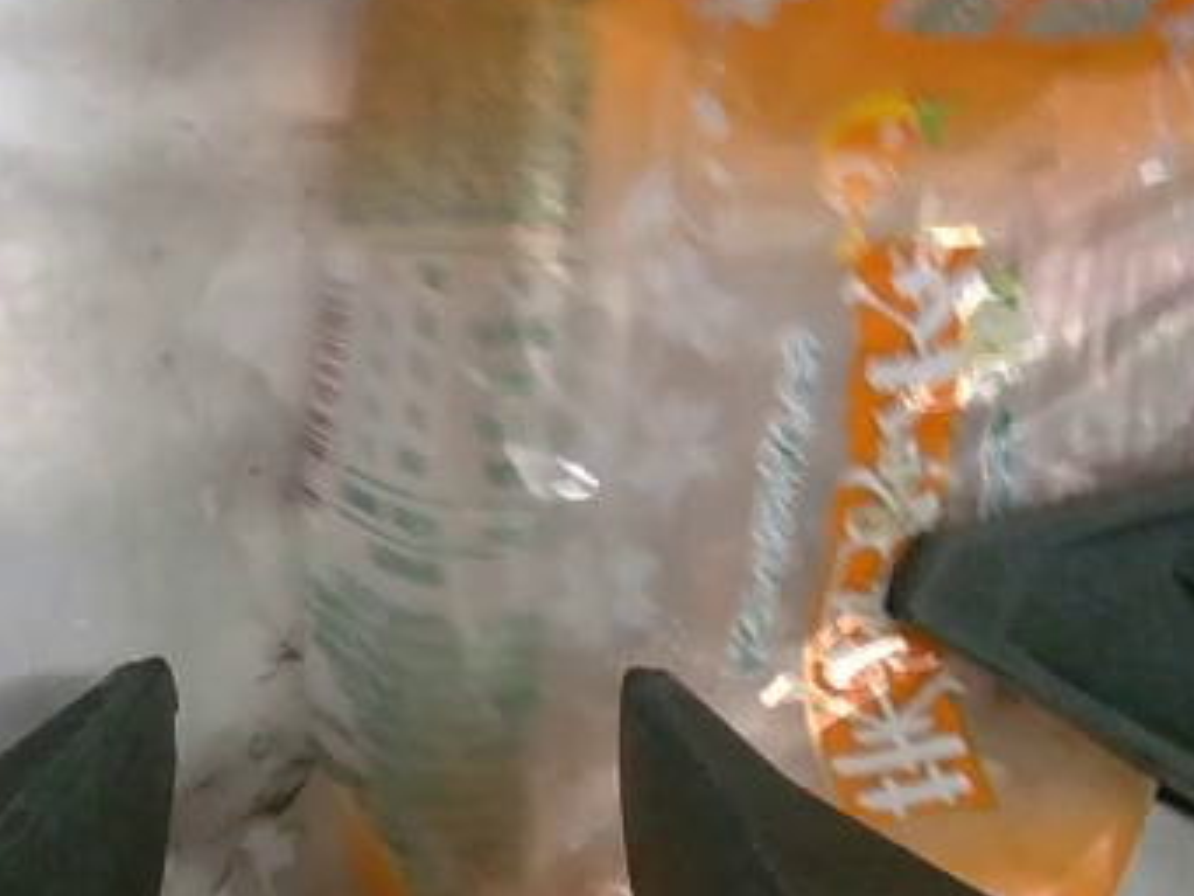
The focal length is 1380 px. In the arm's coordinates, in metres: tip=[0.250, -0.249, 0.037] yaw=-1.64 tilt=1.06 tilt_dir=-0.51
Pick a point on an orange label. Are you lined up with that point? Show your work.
Orange label: pixel (884, 691)
Going straight down, the gripper lands at: (394, 698)
Gap right in the image: about 0.057 m
Gap up in the image: about -0.001 m
Image right, in the arm's axes = (cos(yaw), sin(yaw)) = (cos(-1.64), sin(-1.64)) = (-0.069, -0.998)
Image up, in the arm's axes = (-sin(yaw), cos(yaw)) = (0.998, -0.069)
Move = gap right * image right + gap up * image up = 0.057 * (-0.069, -0.998) + (-0.001) * (0.998, -0.069) = (-0.005, -0.057) m
Target = tip + move = (0.250, -0.249) + (-0.005, -0.057) = (0.245, -0.306) m
Length of the move = sqrt((-0.005)^2 + (-0.057)^2) = 0.057 m
Lined up (within 0.02 m)? 0.057 >= 0.02, so no
